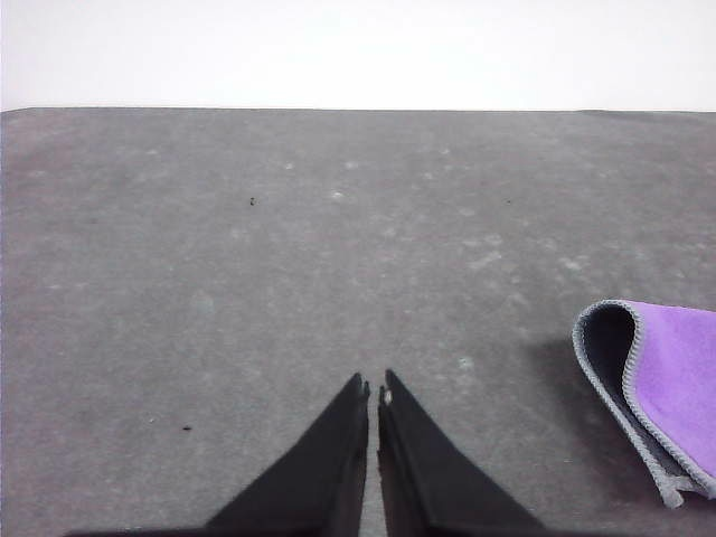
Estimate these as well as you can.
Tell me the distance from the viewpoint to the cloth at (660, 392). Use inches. 10.2 in
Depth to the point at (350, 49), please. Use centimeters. 65.8 cm
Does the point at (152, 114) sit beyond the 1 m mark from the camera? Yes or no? no
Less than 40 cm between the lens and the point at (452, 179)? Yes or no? no
